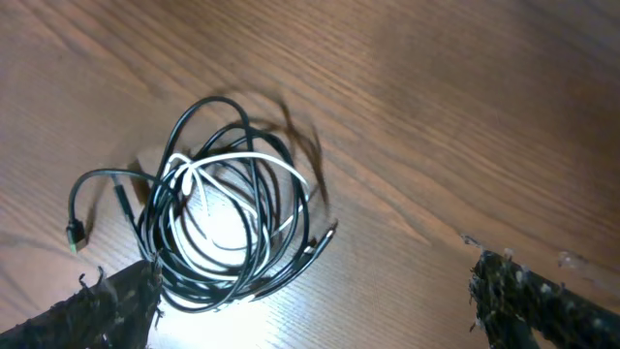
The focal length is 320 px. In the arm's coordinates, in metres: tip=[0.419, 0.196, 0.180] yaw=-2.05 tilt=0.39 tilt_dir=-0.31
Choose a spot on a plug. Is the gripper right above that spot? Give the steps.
Plug: pixel (76, 233)
Where the gripper would land: (322, 203)
Gap right in the picture: about -0.232 m
Gap up in the picture: about -0.031 m
Picture right, in the arm's axes = (cos(yaw), sin(yaw)) = (cos(-2.05), sin(-2.05)) = (-0.461, -0.887)
Picture up, in the arm's axes = (-sin(yaw), cos(yaw)) = (0.887, -0.461)
Move = gap right * picture right + gap up * picture up = -0.232 * (-0.461, -0.887) + (-0.031) * (0.887, -0.461) = (0.079, 0.220) m
Target = tip + move = (0.419, 0.196) + (0.079, 0.220) = (0.498, 0.416) m
Length of the move = sqrt(0.079^2 + 0.220^2) = 0.234 m
Lined up (within 0.02 m)? 0.234 >= 0.02, so no
